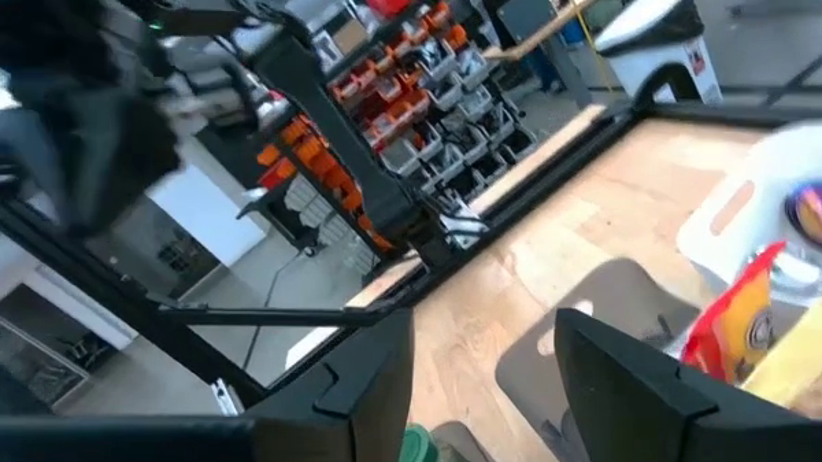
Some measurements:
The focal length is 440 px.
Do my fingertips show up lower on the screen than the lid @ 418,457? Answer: no
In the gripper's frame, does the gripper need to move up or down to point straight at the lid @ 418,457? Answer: down
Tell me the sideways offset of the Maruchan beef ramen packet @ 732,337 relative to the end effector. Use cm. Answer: right: 12.1 cm
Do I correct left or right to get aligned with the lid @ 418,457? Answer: left
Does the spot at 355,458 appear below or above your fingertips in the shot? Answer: below
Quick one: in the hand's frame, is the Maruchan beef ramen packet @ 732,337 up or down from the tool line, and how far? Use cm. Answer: down: 5.1 cm
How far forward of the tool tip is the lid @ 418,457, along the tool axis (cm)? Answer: about 11.7 cm
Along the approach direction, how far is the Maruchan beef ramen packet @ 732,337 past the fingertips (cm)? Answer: about 7.6 cm
